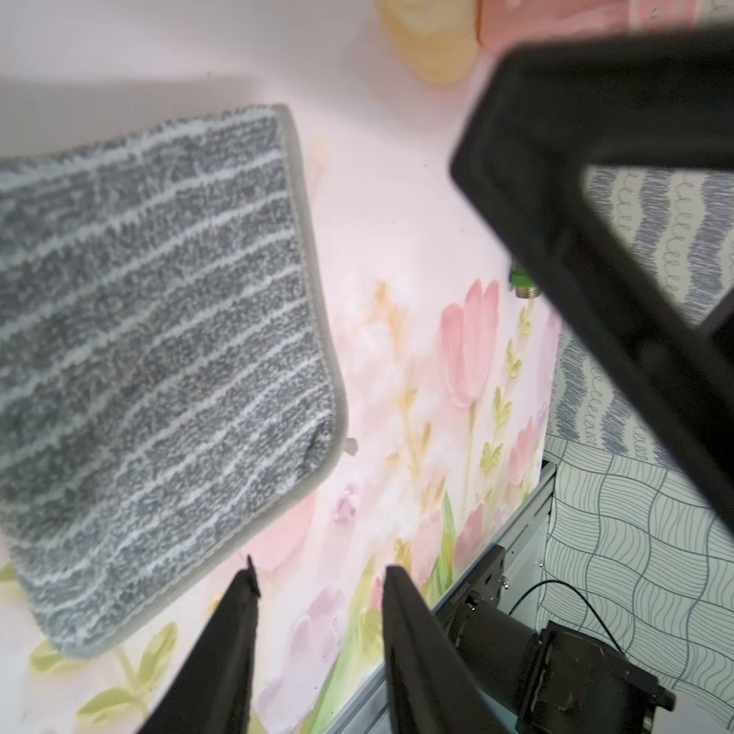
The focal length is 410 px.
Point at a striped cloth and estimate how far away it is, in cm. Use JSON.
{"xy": [93, 286], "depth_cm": 10.7}
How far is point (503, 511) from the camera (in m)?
0.456
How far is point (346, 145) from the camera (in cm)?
19.0
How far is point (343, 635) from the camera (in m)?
0.260
